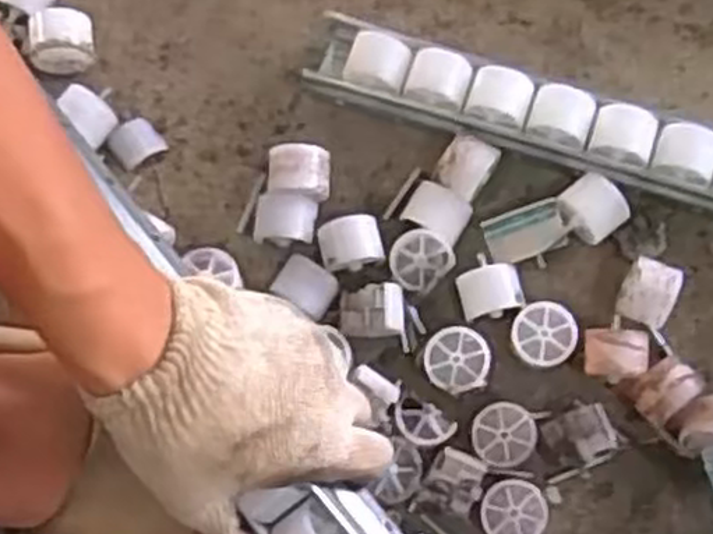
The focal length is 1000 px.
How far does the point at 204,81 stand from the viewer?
0.613 metres

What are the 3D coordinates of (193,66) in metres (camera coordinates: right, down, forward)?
(-0.098, -0.121, 0.616)

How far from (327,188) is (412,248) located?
0.194 ft

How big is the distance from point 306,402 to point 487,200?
0.197 meters

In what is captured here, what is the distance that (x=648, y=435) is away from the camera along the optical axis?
1.771 ft

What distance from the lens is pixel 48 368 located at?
0.518 metres

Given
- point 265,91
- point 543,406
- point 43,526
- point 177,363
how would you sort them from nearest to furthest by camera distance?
1. point 177,363
2. point 43,526
3. point 543,406
4. point 265,91

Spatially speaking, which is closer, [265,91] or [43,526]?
[43,526]

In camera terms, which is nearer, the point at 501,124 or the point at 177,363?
the point at 177,363

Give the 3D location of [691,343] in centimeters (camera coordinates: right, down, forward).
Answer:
(18.7, 4.3, 54.8)

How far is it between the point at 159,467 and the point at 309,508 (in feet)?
0.247

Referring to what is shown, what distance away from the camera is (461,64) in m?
0.556

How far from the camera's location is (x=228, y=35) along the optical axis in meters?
0.621

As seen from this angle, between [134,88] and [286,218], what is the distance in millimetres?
132

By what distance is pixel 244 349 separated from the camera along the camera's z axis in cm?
43.5

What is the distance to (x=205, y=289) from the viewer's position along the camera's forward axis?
1.473ft

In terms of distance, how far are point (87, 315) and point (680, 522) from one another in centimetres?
33.4

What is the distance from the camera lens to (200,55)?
2.028 ft

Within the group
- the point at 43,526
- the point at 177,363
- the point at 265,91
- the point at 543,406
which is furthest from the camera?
the point at 265,91

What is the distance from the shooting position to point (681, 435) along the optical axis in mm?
519

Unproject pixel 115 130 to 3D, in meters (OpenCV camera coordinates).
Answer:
(-0.140, -0.080, 0.600)

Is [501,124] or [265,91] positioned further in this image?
[265,91]

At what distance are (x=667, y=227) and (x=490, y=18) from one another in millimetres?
166
